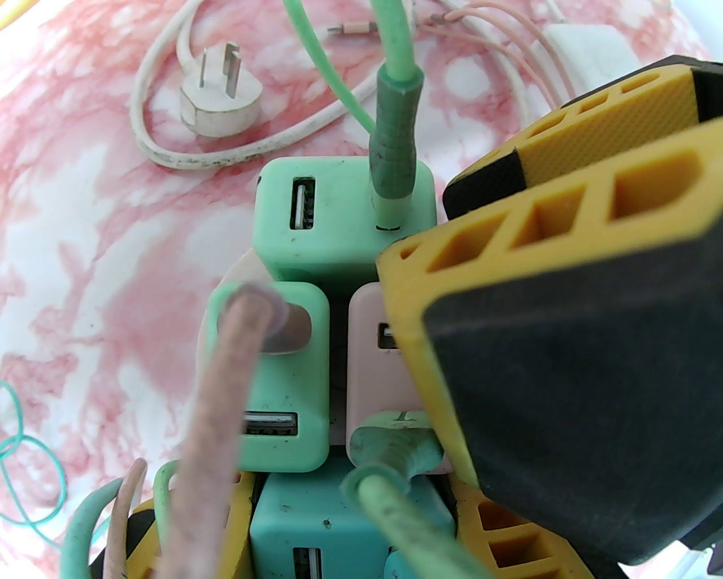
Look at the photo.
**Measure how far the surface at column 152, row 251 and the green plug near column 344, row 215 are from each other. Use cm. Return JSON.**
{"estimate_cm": 11.7}

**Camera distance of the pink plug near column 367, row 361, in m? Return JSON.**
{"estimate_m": 0.068}

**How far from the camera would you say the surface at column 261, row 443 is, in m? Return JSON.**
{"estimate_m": 0.069}

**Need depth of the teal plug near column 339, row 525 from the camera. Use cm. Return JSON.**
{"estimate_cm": 5.9}

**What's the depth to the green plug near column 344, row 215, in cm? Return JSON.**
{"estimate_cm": 7.2}

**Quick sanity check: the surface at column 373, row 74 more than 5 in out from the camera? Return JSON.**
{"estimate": true}

